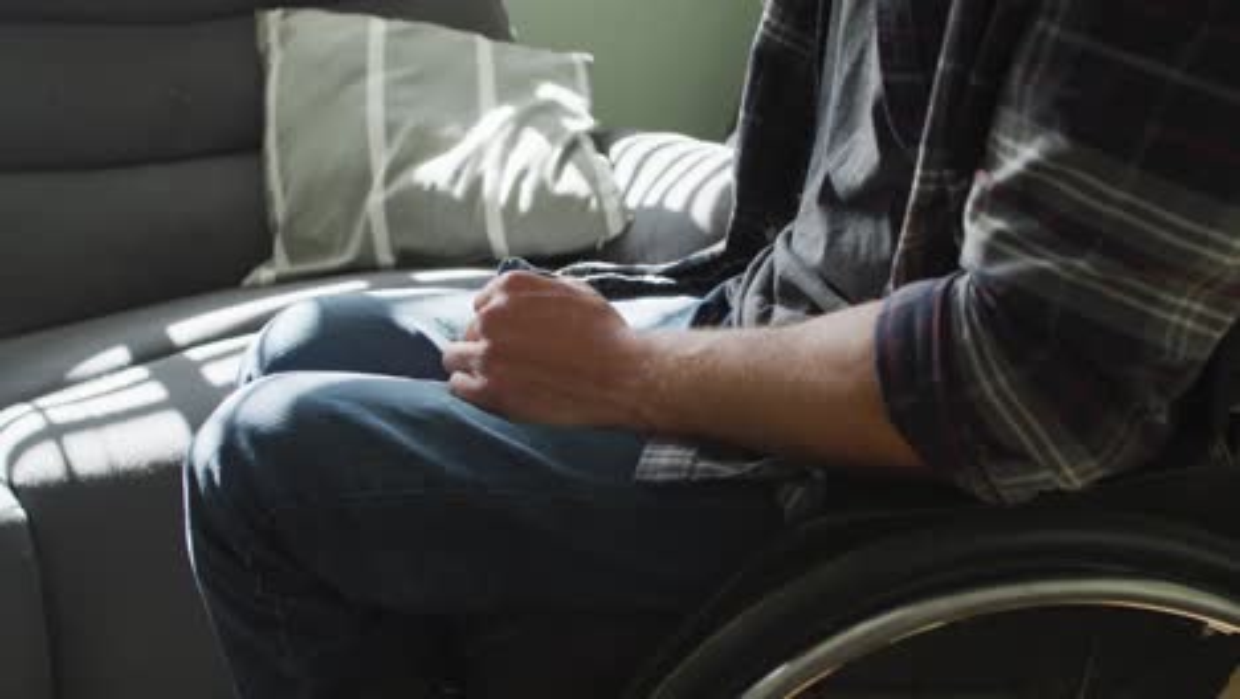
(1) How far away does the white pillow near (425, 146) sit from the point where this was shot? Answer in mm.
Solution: I'd estimate 2332 mm.
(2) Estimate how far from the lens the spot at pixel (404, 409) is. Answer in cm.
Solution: It's 134.2 cm away.
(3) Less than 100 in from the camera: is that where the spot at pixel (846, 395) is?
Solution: Yes
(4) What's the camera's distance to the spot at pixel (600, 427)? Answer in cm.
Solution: Roughly 133.6 cm.
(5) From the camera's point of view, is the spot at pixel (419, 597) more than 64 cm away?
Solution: Yes
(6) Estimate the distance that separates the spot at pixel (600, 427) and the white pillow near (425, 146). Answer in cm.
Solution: Straight line: 105.9 cm.
